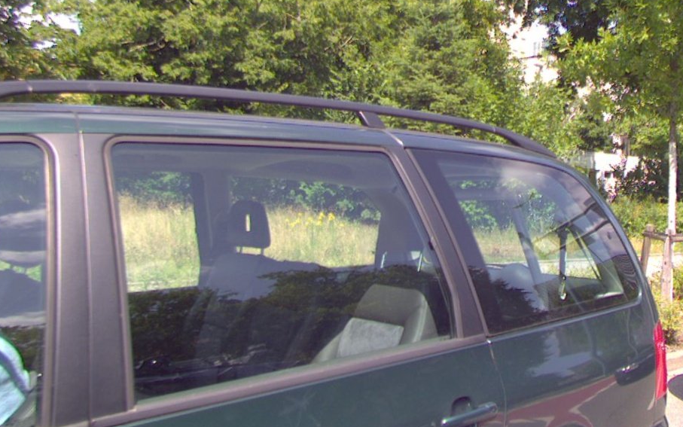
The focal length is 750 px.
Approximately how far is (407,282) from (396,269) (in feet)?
0.30

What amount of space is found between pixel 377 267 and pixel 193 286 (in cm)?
83

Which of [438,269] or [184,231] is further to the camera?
[438,269]

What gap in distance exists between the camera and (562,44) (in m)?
8.36

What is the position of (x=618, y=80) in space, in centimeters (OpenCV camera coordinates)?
(327, -151, 851)

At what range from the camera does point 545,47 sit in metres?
8.98

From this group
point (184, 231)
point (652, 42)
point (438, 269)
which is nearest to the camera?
point (184, 231)

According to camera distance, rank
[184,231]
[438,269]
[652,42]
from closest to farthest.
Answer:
1. [184,231]
2. [438,269]
3. [652,42]

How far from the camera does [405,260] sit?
146 inches

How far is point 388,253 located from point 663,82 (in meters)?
6.40

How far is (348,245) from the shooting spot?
84.4 inches

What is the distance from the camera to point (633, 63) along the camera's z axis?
8.36 meters

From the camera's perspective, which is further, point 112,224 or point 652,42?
point 652,42

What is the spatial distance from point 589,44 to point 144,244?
759 cm

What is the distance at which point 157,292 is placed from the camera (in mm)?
3135

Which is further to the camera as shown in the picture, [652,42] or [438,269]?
[652,42]

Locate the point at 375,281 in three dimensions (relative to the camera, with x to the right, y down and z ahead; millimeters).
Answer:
(165, 307, 3516)

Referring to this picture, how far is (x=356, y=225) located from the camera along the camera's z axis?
82.3 inches

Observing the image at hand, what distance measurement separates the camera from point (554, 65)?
8.84m

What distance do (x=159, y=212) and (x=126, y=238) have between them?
0.09 m

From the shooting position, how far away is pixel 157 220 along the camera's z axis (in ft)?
5.82

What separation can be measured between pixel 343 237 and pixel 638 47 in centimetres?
734

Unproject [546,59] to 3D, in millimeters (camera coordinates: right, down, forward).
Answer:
(2490, -1810, 8872)
